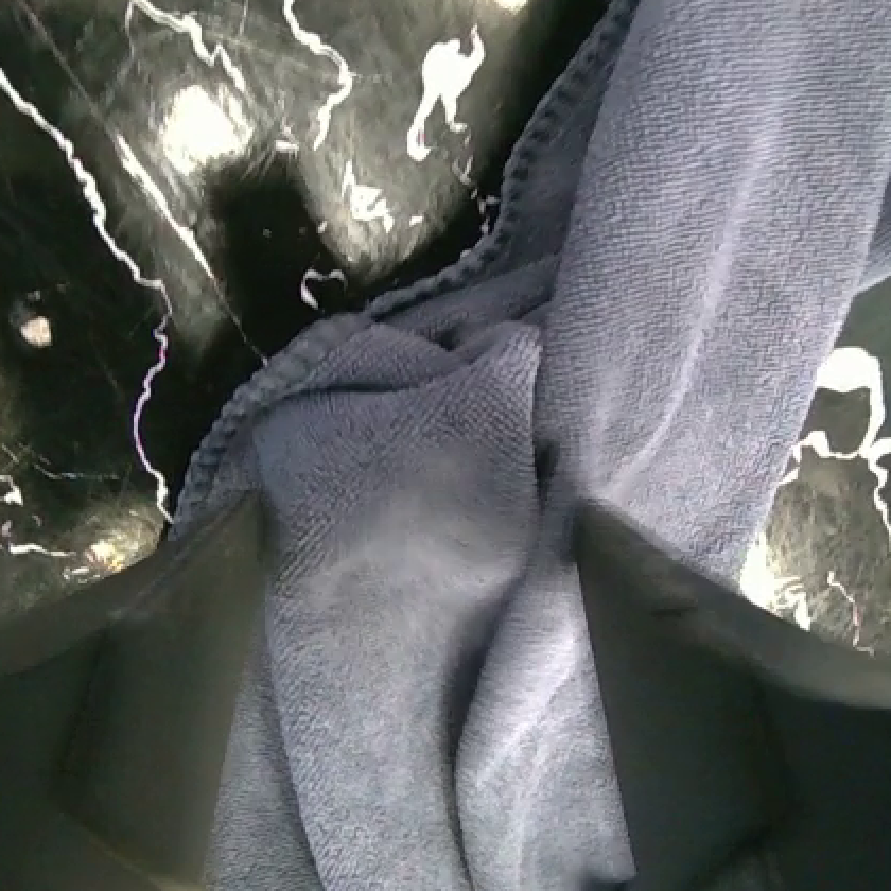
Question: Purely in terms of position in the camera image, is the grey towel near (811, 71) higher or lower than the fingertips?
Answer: Higher.

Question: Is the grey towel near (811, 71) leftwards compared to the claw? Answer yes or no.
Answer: No.

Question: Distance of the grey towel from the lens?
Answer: 5.3 inches.

